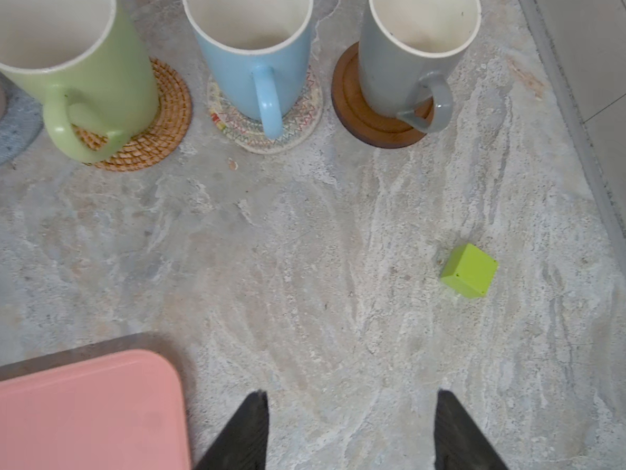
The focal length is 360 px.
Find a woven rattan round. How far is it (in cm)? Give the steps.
Location: (163, 125)
Endpoints: (126, 171), (180, 76)
Size in pixels = sqrt((180 - 126)**2 + (171 - 76)**2) = 109 px
Real size ~ 9.2 cm
Depth = focal length * real size / size in pixels = 360 * 9.2 / 109 = 30.4 cm
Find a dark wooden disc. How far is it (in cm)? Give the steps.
Location: (358, 120)
Endpoints: (336, 64), (397, 148)
Size in pixels = sqrt((397 - 336)**2 + (148 - 64)**2) = 104 px
Real size ~ 9.5 cm
Depth = focal length * real size / size in pixels = 360 * 9.5 / 104 = 32.9 cm
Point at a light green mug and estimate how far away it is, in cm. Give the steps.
Location: (89, 66)
Endpoints: (20, 88), (120, 3)
Size in pixels = sqrt((120 - 20)**2 + (88 - 3)**2) = 131 px
Real size ~ 7.5 cm
Depth = focal length * real size / size in pixels = 360 * 7.5 / 131 = 20.6 cm
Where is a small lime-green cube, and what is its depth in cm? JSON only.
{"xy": [469, 278], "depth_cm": 28.4}
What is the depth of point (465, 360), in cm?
29.7
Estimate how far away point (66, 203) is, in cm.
29.2
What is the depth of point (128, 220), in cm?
29.4
